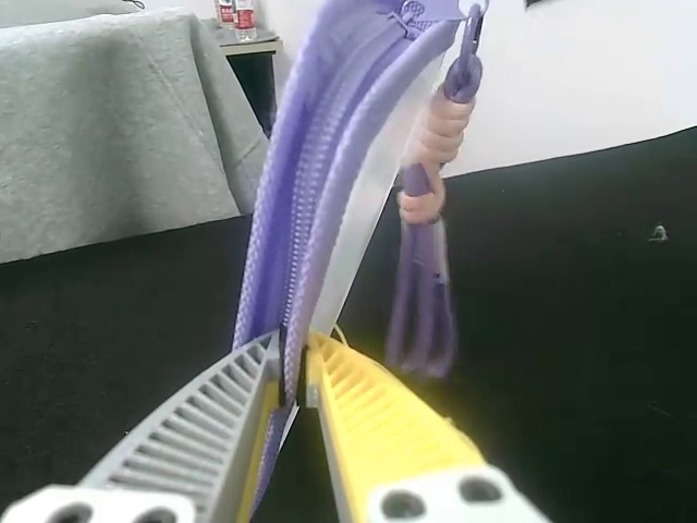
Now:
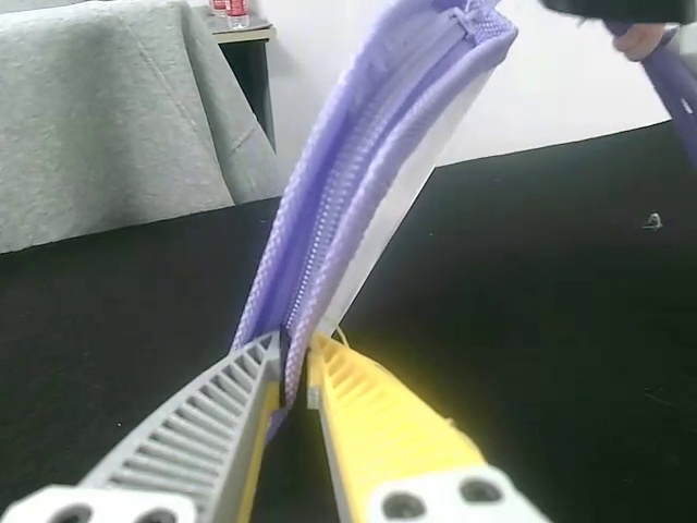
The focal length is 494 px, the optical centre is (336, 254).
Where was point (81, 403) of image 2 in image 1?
[87, 410]
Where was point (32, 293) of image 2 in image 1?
[40, 301]
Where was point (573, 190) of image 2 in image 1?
[577, 200]
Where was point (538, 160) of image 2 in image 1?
[542, 171]
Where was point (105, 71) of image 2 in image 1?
[115, 83]
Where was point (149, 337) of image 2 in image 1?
[155, 344]
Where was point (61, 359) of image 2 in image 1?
[68, 365]
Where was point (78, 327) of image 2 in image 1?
[86, 334]
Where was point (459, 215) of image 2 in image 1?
[463, 225]
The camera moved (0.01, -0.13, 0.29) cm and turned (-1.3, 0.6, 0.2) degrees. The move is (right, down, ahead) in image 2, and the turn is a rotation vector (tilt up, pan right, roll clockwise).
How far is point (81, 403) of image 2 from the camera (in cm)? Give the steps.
Same point in image 1: (87, 410)
Lens distortion: small
Without the rotation = (87, 410) rotated by (1.3, -0.6, -0.2) degrees = (83, 399)
Disparity in y = 399 - 403 = -4 px, too small to triangulate
Depth by eye ≈ 28.1 cm
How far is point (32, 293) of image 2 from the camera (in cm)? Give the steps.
Same point in image 1: (40, 301)
Lens distortion: small
Without the rotation = (40, 301) rotated by (1.3, -0.6, -0.2) degrees = (34, 291)
Disparity in x = 34 - 32 = 2 px, too small to triangulate
Depth by eye ≈ 37.0 cm
